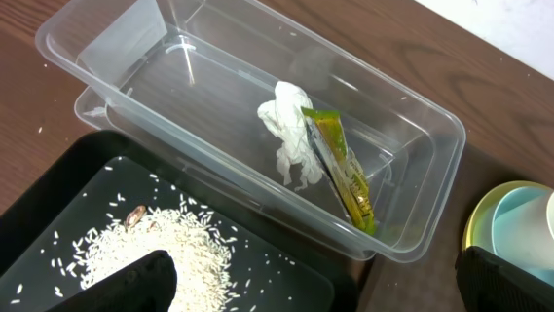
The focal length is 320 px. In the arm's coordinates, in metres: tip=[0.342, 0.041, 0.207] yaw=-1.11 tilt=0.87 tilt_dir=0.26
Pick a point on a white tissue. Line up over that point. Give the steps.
White tissue: at (279, 114)
Where the gripper would land: (257, 277)
Gap right in the image ≈ 0.007 m
Gap up in the image ≈ 0.149 m
Image right, in the arm's axes = (cos(yaw), sin(yaw)) = (cos(-1.11), sin(-1.11)) = (0.445, -0.896)
Image up, in the arm's axes = (-sin(yaw), cos(yaw)) = (0.896, 0.445)
Move = gap right × image right + gap up × image up = 0.007 × (0.445, -0.896) + 0.149 × (0.896, 0.445) = (0.137, 0.060) m
Target = tip + move = (0.342, 0.041) + (0.137, 0.060) = (0.479, 0.101) m
Length of the move = √(0.137² + 0.060²) = 0.150 m
Lined up already (within 0.02 m)? 0.150 ≥ 0.02, so no
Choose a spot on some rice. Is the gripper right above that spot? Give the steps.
Rice: at (120, 246)
Where the gripper would land: (257, 277)
Gap right in the image ≈ -0.121 m
Gap up in the image ≈ 0.023 m
Image right, in the arm's axes = (cos(yaw), sin(yaw)) = (cos(-1.11), sin(-1.11)) = (0.445, -0.896)
Image up, in the arm's axes = (-sin(yaw), cos(yaw)) = (0.896, 0.445)
Move = gap right × image right + gap up × image up = -0.121 × (0.445, -0.896) + 0.023 × (0.896, 0.445) = (-0.033, 0.119) m
Target = tip + move = (0.342, 0.041) + (-0.033, 0.119) = (0.309, 0.160) m
Length of the move = √((-0.033)² + 0.119²) = 0.123 m
Lined up (within 0.02 m)? 0.123 ≥ 0.02, so no
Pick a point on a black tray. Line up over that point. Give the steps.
Black tray: at (55, 208)
Where the gripper would land: (257, 277)
Gap right in the image ≈ -0.179 m
Gap up in the image ≈ 0.053 m
Image right, in the arm's axes = (cos(yaw), sin(yaw)) = (cos(-1.11), sin(-1.11)) = (0.445, -0.896)
Image up, in the arm's axes = (-sin(yaw), cos(yaw)) = (0.896, 0.445)
Move = gap right × image right + gap up × image up = -0.179 × (0.445, -0.896) + 0.053 × (0.896, 0.445) = (-0.032, 0.184) m
Target = tip + move = (0.342, 0.041) + (-0.032, 0.184) = (0.310, 0.225) m
Length of the move = √((-0.032)² + 0.184²) = 0.187 m
Lined up already (within 0.02 m)? 0.187 ≥ 0.02, so no
